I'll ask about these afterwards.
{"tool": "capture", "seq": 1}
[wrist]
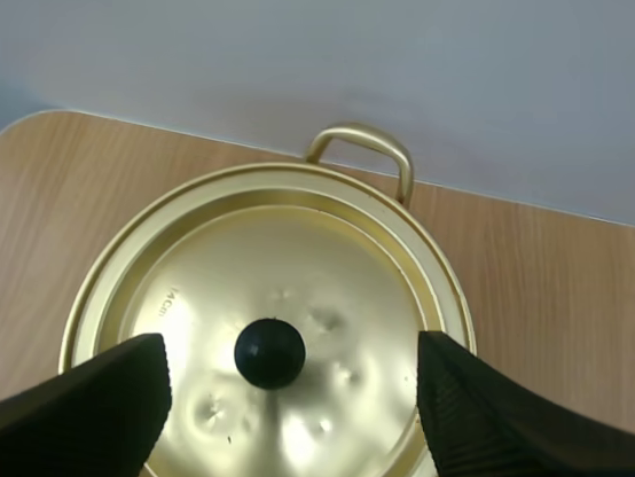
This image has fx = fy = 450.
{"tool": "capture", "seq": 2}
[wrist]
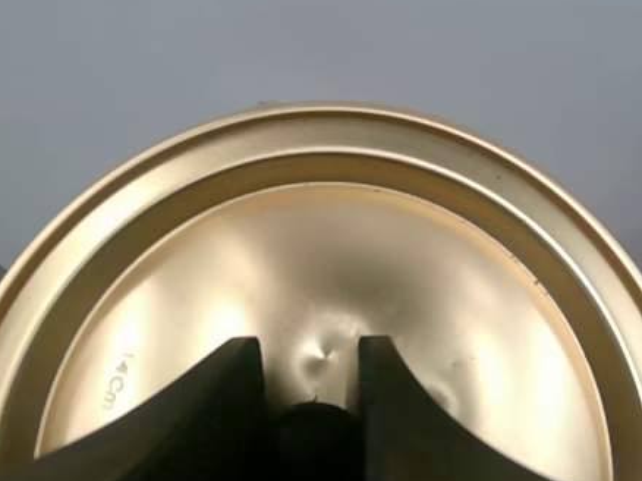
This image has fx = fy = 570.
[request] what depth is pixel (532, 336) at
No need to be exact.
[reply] ~136 millimeters
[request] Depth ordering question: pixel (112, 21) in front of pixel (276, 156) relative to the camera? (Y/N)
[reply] N
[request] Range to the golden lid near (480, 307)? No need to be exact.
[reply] ~140 millimeters
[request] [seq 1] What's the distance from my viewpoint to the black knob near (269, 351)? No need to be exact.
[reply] ~167 millimeters
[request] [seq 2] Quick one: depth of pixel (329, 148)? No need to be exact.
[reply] ~144 millimeters
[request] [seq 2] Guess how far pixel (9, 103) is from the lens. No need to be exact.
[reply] ~381 millimeters
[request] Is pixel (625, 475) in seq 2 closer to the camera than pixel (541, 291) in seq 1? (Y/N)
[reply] Y
